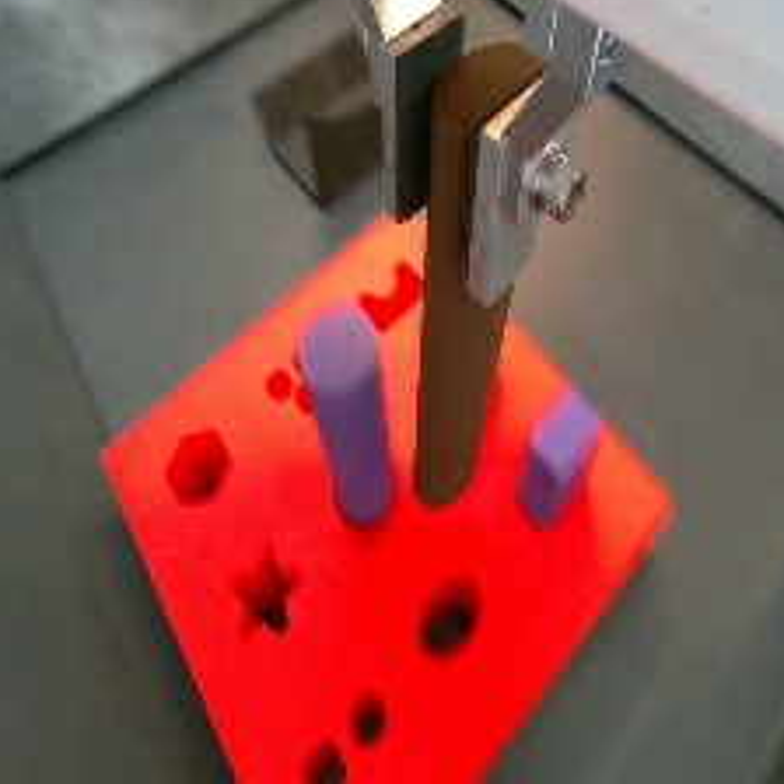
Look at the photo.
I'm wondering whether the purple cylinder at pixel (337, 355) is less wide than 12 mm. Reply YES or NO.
NO

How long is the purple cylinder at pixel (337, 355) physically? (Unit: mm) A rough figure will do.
Probably 99 mm.

